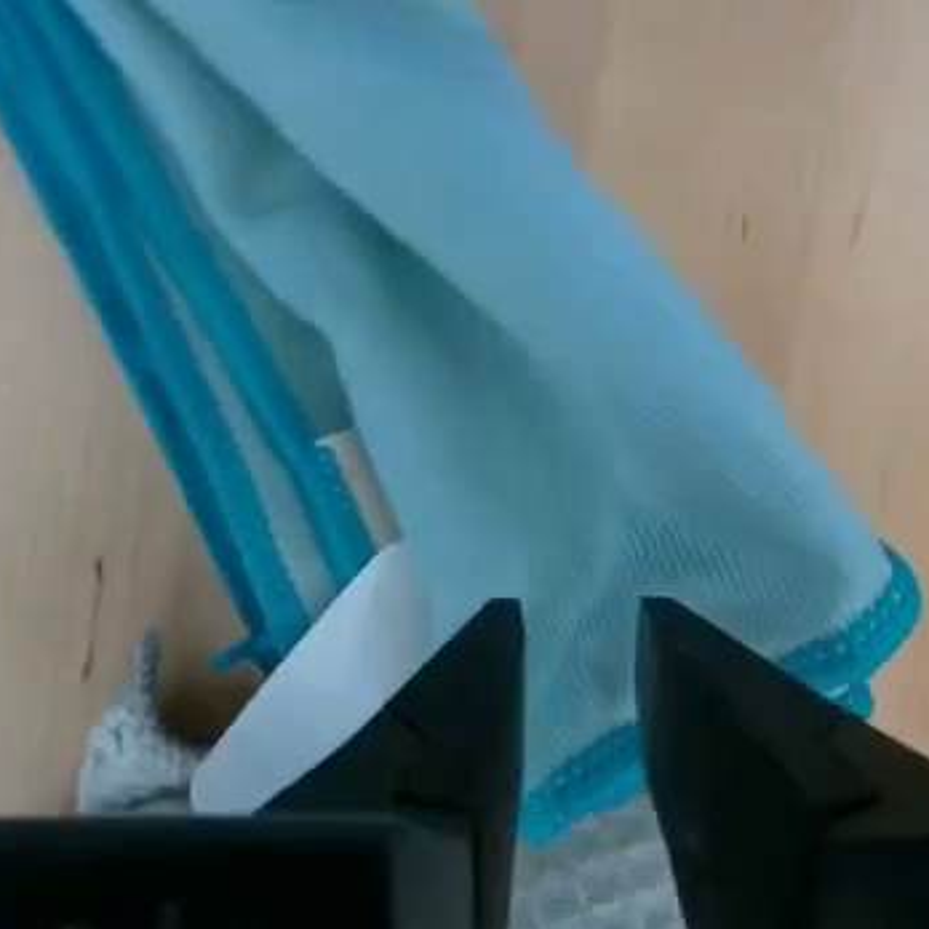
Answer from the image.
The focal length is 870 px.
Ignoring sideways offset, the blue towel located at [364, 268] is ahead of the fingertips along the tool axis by 4.2 centimetres.
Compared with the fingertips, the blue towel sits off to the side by 3.0 centimetres left.
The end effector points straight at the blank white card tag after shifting 3.0 centimetres left and 1.3 centimetres down.
